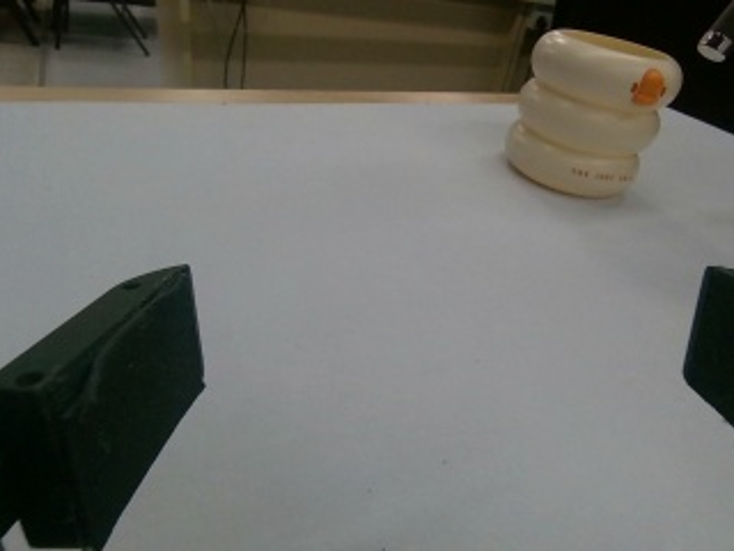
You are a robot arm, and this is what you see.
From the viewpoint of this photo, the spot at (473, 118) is 48.3 cm away.
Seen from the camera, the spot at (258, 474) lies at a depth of 15.6 cm.
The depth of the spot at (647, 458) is 18.0 cm.
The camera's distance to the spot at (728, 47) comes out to 29.2 cm.
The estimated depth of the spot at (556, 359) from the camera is 21.7 cm.
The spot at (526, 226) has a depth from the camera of 31.5 cm.
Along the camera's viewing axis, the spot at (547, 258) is 28.6 cm out.
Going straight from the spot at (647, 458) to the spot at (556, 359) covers 5.3 cm.
